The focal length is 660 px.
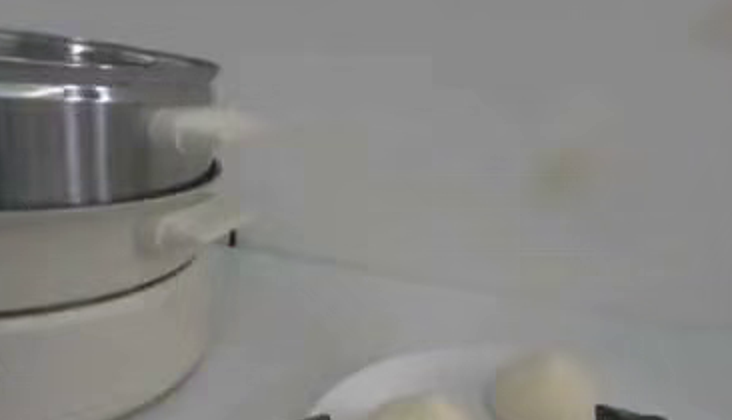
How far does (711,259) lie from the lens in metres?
0.666

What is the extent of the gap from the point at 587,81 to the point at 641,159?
0.324 feet

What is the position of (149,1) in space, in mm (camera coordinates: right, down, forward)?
(-234, -226, 772)

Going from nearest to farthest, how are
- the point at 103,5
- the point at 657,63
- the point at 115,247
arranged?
the point at 115,247 → the point at 657,63 → the point at 103,5

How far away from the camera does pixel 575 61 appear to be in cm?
67.0

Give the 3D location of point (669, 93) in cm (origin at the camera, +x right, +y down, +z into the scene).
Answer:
(30.8, -11.9, 65.3)

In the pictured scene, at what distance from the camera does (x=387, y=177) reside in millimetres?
733

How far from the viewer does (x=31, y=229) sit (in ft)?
1.155

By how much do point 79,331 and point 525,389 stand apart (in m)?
0.290

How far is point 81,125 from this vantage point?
1.160ft

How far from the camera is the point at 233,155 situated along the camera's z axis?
770 mm

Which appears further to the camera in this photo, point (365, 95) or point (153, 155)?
point (365, 95)

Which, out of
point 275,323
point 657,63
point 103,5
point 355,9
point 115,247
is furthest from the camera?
point 103,5

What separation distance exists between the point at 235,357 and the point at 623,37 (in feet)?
1.580

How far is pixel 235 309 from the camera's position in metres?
0.605

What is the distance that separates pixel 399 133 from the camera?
0.724 meters

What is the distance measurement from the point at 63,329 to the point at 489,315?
0.447 meters

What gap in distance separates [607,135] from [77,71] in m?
0.507

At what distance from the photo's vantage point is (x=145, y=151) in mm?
384

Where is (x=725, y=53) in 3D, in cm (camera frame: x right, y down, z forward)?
(35.8, -15.7, 63.6)

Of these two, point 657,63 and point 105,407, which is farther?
point 657,63

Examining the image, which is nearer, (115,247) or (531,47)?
(115,247)

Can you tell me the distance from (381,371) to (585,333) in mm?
272
